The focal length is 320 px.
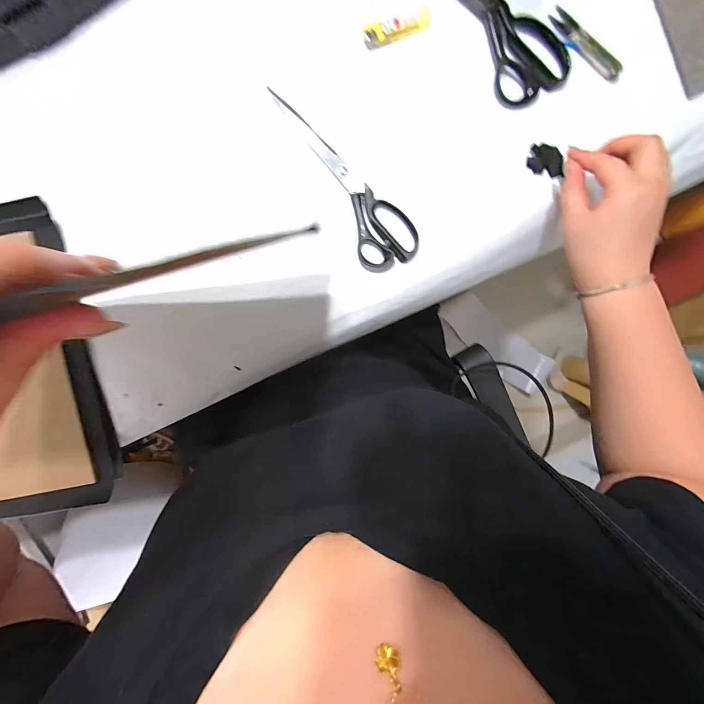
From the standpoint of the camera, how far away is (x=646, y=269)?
1.052 feet

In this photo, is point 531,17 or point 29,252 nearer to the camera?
point 29,252

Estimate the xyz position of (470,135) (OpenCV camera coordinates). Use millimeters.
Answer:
(138, -252, 373)

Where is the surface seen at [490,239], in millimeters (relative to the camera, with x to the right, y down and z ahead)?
(168, -136, 389)

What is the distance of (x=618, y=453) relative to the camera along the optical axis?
35.2 centimetres

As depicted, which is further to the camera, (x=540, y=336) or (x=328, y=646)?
(x=540, y=336)

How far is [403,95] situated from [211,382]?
0.411 metres

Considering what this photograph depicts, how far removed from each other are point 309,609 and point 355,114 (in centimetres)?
45.7

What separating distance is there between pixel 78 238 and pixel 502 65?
52.5 centimetres

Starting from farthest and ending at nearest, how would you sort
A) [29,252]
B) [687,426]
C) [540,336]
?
[540,336] → [687,426] → [29,252]

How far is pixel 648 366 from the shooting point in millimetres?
312

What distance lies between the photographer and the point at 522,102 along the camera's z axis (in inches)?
14.59

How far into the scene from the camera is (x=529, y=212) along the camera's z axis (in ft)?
1.270

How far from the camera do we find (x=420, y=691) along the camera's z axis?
134mm

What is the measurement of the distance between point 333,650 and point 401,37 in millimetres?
535

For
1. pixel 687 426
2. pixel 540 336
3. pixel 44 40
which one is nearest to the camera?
pixel 687 426

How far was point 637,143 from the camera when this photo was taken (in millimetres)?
309

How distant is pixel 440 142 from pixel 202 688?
492 millimetres

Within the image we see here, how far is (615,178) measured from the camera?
1.004 feet

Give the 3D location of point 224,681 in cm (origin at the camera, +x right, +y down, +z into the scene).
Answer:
(-6.0, 15.4, 15.0)

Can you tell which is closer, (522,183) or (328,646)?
(328,646)

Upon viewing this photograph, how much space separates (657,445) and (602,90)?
39.5cm

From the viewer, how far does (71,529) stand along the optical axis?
0.777m
